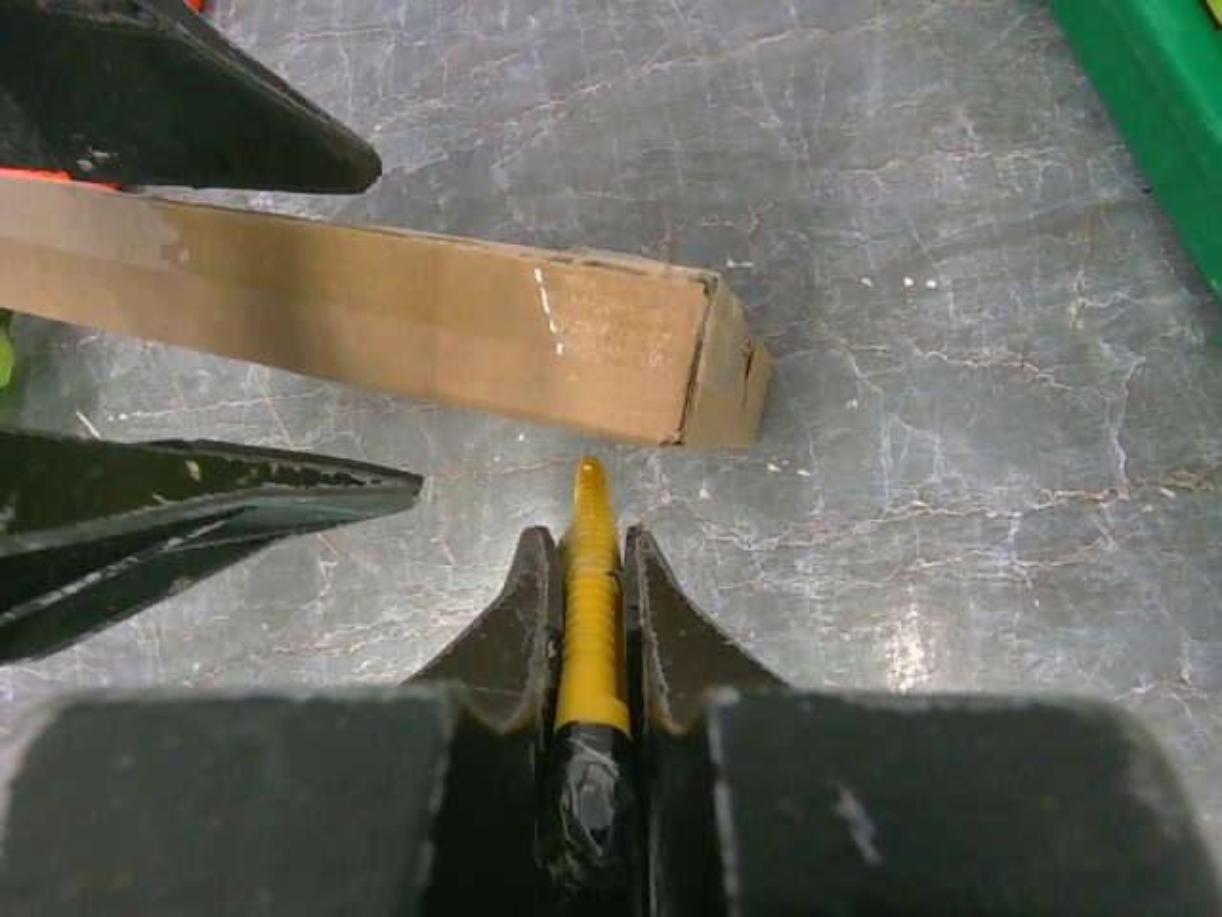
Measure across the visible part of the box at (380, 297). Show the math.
Actual size ≈ 3.2 cm
Endpoints: (364, 385), (393, 230)
Size in the image = √((393 - 364)² + (385 - 230)²) = 158 px
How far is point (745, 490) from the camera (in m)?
0.262
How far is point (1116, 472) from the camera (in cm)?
23.2
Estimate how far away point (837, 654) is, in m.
0.251
